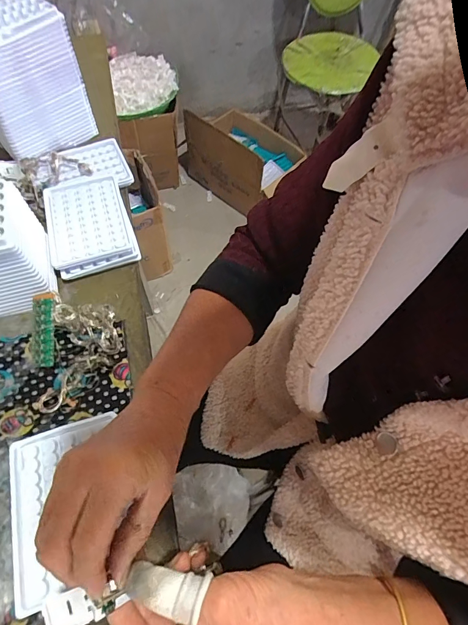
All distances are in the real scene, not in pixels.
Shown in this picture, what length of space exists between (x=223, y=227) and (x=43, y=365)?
1128 millimetres

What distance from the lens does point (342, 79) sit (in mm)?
1165

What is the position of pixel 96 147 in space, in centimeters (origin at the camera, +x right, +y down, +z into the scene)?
(-20.3, -24.3, 53.0)

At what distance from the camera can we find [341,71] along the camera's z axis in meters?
1.172

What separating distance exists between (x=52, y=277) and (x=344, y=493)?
37.9 centimetres

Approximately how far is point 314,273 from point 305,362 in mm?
72

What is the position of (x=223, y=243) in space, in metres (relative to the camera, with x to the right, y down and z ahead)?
(-0.040, -0.270, 1.408)

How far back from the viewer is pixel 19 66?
0.440m

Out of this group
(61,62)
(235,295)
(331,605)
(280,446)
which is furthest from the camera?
(61,62)

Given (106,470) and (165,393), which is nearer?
(106,470)

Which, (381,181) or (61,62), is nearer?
(381,181)

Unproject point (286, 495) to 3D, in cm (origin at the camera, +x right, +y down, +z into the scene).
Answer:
(6.4, 22.3, 43.7)

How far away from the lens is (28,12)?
43.2cm

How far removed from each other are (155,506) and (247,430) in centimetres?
24.7

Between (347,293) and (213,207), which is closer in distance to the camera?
(347,293)

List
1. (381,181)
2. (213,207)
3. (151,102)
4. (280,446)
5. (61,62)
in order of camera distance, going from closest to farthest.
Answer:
(381,181) → (280,446) → (61,62) → (151,102) → (213,207)

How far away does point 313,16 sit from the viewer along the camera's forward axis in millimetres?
1286

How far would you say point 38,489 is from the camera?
0.307 metres

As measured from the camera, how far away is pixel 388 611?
0.233 m

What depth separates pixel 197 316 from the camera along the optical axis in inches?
12.82

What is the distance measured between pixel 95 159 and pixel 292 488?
0.516 meters

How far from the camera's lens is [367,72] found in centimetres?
118.7

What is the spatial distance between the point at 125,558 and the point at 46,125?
536 mm
